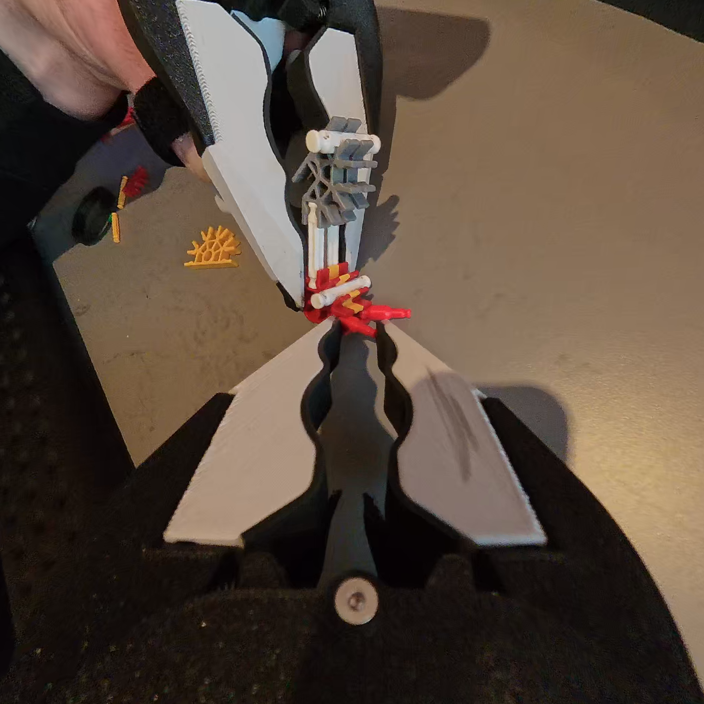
Pixel (141, 159) sits 0.286 m from the camera.
Between pixel (394, 28) and pixel (141, 496), the object deeper in the scene is pixel (394, 28).
As far as I can tell, pixel (431, 42) is 0.188 m from the camera.
Taking depth into account, pixel (431, 42) and pixel (175, 225) are 0.181 m apart.
Between pixel (17, 115) and pixel (529, 218), the one that comes first in depth is pixel (529, 218).
Pixel (17, 115) and pixel (141, 496) sit about 0.245 m from each other.
